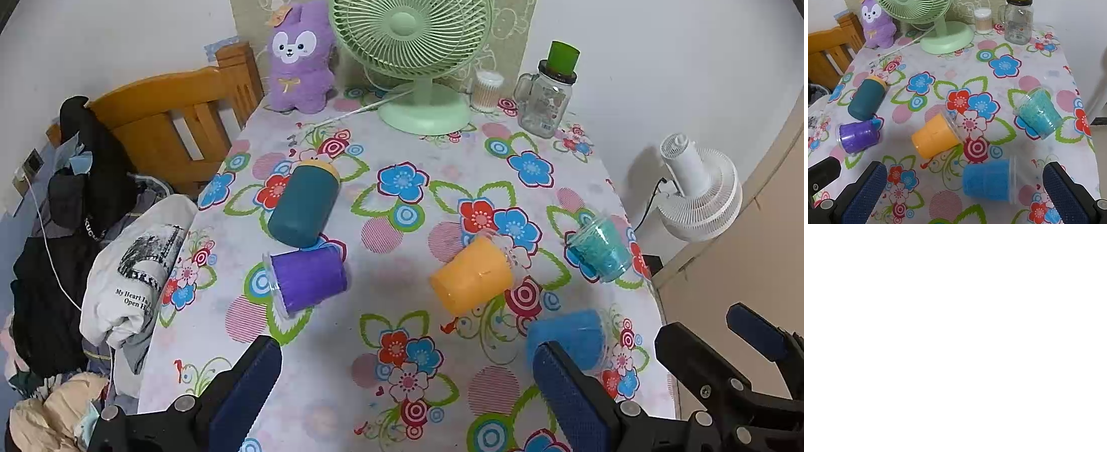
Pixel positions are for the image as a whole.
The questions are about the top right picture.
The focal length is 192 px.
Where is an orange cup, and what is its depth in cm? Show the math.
Position in the image: (936, 135)
Endpoints: (924, 125), (943, 152)
Apparent size = √((943 - 924)² + (152 - 125)²) = 33 px
Real size ≈ 5.8 cm
Distance = focal length × real size / apparent size = 192 × 5.8 / 33 = 33.7 cm
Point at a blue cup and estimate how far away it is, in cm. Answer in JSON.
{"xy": [990, 183], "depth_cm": 25.9}
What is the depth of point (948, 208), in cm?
29.7
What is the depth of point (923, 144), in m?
0.33
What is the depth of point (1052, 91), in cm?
41.6
